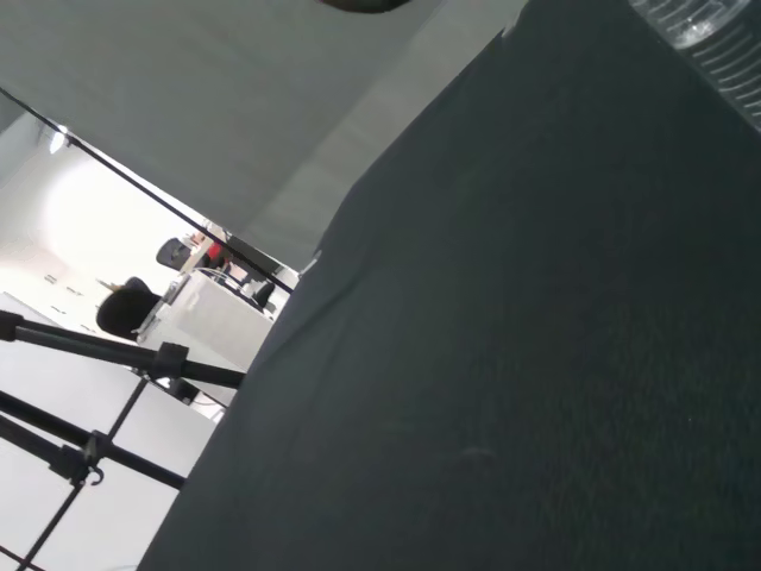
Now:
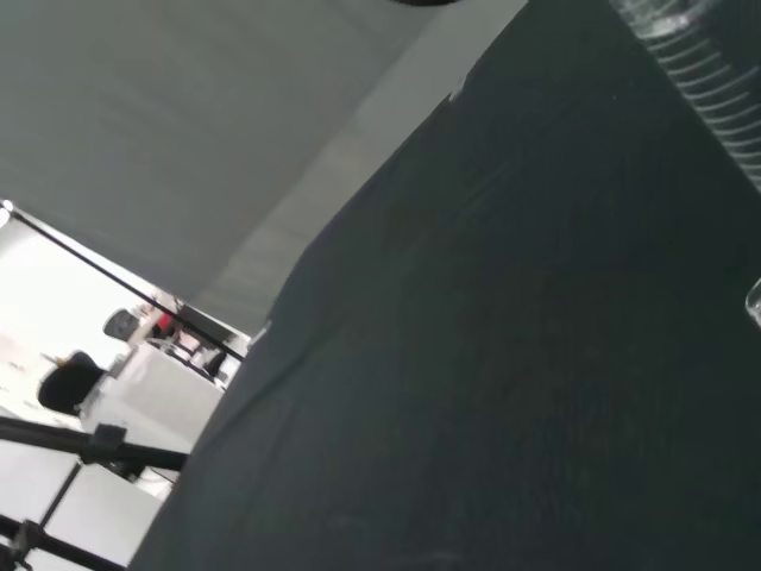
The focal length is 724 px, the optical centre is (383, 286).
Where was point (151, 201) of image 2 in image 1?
[203, 132]
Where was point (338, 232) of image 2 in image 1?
[387, 166]
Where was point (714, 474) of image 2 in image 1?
[707, 380]
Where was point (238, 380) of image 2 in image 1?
[290, 305]
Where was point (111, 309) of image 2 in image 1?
[163, 240]
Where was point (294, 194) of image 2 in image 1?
[342, 127]
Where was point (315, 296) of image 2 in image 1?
[364, 229]
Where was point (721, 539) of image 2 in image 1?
[707, 432]
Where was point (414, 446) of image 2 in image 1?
[454, 363]
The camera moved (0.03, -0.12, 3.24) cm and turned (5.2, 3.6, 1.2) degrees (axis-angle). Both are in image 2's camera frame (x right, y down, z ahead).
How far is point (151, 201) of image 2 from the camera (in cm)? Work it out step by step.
Match in image 1: (203, 132)
Lens distortion: small
With the camera's turn undone = (203, 132) rotated by (-5.2, -3.6, -1.2) degrees = (154, 202)
Shift in x = 154 − 151 = 3 px, too small to triangulate
Depth by eye ≈ 216.4 cm
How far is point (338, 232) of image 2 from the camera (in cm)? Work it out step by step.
Match in image 1: (387, 166)
Lens distortion: small
With the camera's turn undone = (387, 166) rotated by (-5.2, -3.6, -1.2) degrees = (340, 233)
Shift in x = 340 − 338 = 2 px, too small to triangulate
Depth by eye ≈ 81.8 cm
